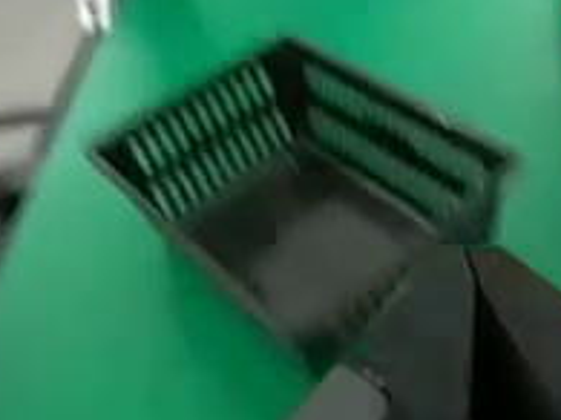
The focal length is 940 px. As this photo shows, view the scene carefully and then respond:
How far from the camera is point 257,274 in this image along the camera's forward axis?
394 mm

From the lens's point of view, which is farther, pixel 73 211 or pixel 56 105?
pixel 56 105

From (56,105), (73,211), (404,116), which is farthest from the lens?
(56,105)

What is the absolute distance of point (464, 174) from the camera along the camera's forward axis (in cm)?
35.6

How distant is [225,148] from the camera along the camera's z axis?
43.1 cm

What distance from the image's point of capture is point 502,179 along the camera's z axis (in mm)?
324

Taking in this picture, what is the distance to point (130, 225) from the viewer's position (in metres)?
0.441

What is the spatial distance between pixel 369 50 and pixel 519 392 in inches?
16.90

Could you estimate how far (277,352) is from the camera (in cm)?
36.2

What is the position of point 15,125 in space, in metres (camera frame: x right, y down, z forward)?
(-0.569, -0.189, 2.089)

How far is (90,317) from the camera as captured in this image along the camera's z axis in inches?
15.90

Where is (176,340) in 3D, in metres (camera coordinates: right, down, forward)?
(-0.039, 0.051, 0.381)

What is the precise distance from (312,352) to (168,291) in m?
0.108

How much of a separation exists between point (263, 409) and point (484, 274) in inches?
10.19

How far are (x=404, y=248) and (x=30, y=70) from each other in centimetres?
200.3

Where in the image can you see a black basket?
[297,188]

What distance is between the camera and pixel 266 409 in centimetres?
34.3
